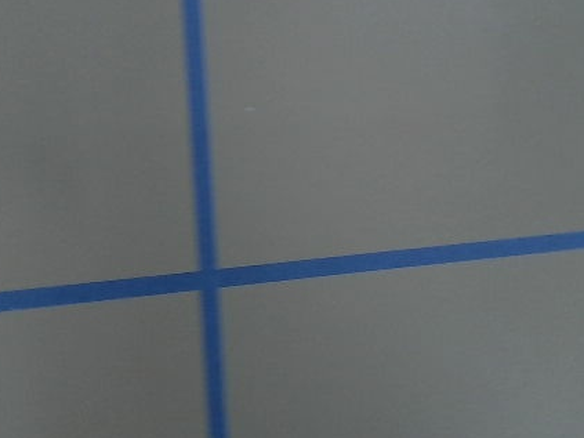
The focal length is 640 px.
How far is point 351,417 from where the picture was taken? 35.5 cm
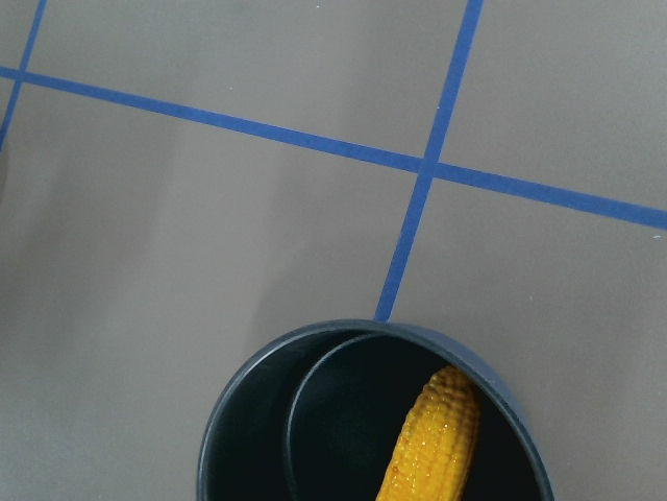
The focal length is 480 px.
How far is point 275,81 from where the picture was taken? 35.5 cm
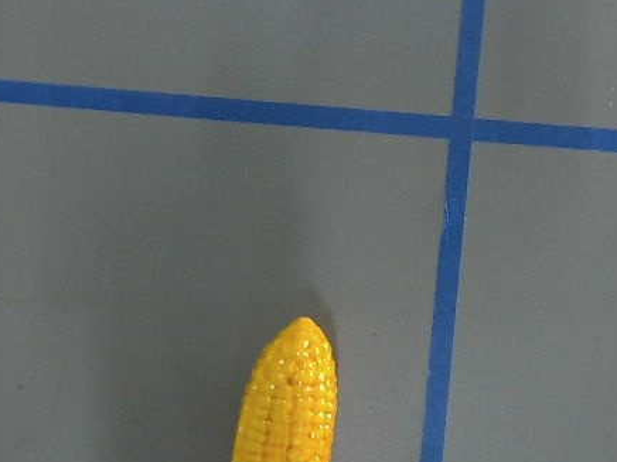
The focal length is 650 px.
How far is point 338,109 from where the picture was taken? 28.4 cm
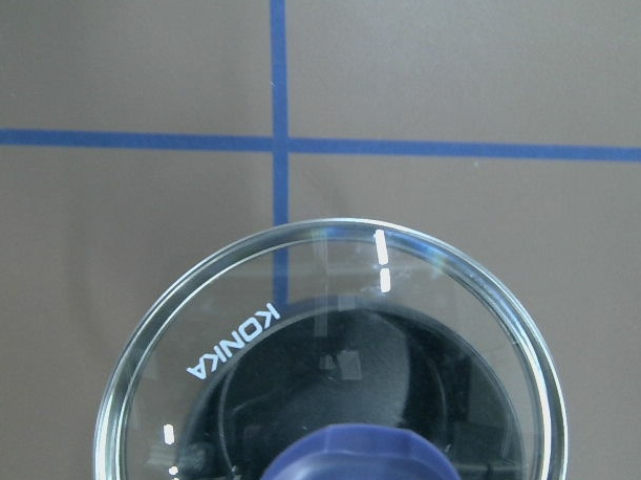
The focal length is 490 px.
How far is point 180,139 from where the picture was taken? 31.3 cm
